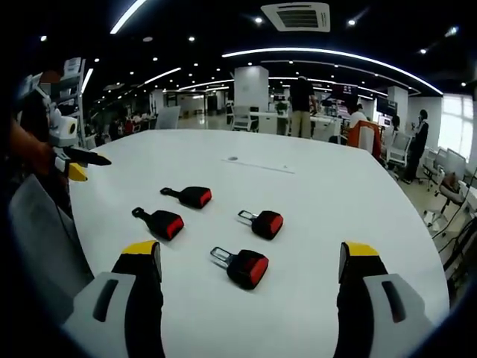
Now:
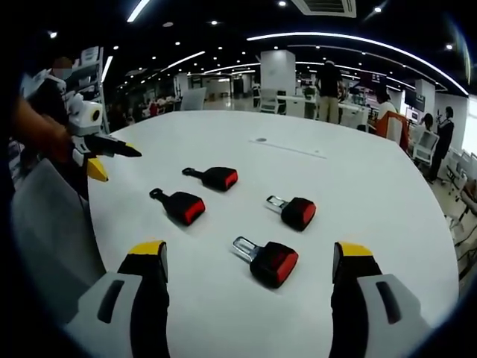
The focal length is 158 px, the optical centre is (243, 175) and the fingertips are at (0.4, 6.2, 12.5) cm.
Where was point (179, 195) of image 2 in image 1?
[160, 213]
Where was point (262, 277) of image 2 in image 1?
[238, 280]
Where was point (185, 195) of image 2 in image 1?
[165, 213]
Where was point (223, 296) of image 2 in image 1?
[207, 298]
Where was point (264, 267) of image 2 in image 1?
[238, 271]
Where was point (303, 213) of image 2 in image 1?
[271, 224]
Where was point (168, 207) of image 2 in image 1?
[150, 224]
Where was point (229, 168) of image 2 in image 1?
[203, 188]
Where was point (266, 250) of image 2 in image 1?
[239, 257]
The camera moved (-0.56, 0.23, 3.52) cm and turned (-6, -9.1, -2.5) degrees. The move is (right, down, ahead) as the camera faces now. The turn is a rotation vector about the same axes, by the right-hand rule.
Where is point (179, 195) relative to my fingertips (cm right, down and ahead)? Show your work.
Same point in image 1: (160, 213)
Lens distortion: too large to triangulate
Depth by eye ~ 27.6 cm
Right of the camera ~ -11.9 cm
Down from the camera ~ 3.8 cm
From the fingertips = (right, down, depth) - fingertips = (-11.9, 3.8, 27.6) - (0.4, 6.2, 12.5) = (-12.3, -2.4, 15.1) cm
Between the fingers? no
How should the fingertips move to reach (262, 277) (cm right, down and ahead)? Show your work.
Same point in image 1: (238, 280)
Lens distortion: too large to triangulate
Depth by eye ~ 15.8 cm
Right of the camera ~ 2.3 cm
Down from the camera ~ 12.2 cm
From the fingertips = (right, down, depth) - fingertips = (2.3, 12.2, 15.8) - (0.4, 6.2, 12.5) = (1.9, 6.0, 3.3) cm
Between the fingers? no
